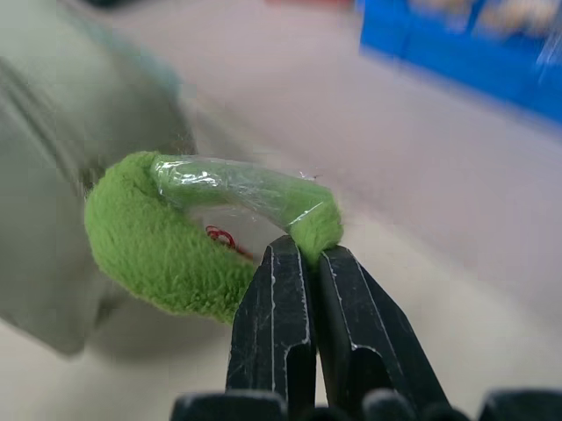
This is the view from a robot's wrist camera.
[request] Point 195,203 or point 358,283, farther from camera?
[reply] point 195,203
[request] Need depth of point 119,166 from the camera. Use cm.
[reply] 10.2
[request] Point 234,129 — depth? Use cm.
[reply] 29.8
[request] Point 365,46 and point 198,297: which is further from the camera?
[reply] point 365,46
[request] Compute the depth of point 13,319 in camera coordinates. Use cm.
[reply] 13.1
